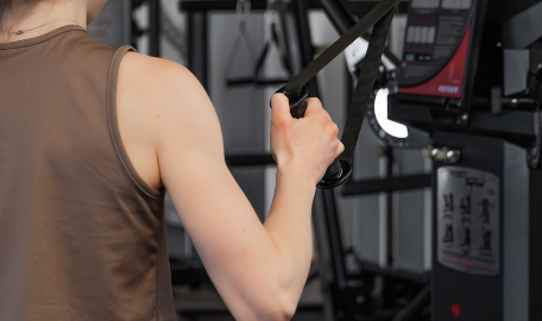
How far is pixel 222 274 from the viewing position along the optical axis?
1069mm

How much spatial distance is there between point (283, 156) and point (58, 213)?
230 millimetres

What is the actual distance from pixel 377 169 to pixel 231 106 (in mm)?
872

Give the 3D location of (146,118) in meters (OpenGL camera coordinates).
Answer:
(-0.11, 0.04, -1.06)

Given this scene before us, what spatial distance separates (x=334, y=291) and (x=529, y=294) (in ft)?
8.50

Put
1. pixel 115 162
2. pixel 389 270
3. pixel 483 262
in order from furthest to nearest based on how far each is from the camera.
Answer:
pixel 389 270 > pixel 483 262 > pixel 115 162

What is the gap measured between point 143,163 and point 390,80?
4.79 feet

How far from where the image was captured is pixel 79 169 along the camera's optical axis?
3.52 ft

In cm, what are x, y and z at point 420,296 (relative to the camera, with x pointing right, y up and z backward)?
(54, -50, -431)

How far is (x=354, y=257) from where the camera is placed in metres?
5.15

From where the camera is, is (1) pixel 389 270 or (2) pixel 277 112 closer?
(2) pixel 277 112

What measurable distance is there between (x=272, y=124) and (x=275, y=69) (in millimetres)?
4902

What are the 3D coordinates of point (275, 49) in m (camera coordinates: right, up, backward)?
(0.02, 0.58, -6.17)

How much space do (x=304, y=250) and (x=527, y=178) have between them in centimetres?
112

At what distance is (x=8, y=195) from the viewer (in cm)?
109

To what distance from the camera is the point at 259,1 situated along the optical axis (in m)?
5.19

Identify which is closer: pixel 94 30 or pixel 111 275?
pixel 111 275

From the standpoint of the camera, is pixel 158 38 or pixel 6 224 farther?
pixel 158 38

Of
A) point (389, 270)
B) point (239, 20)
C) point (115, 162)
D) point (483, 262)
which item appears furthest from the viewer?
point (239, 20)

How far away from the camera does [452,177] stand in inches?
91.0

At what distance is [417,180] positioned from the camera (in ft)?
15.0

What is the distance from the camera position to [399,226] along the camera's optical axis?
5.12 metres

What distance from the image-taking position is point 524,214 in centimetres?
215
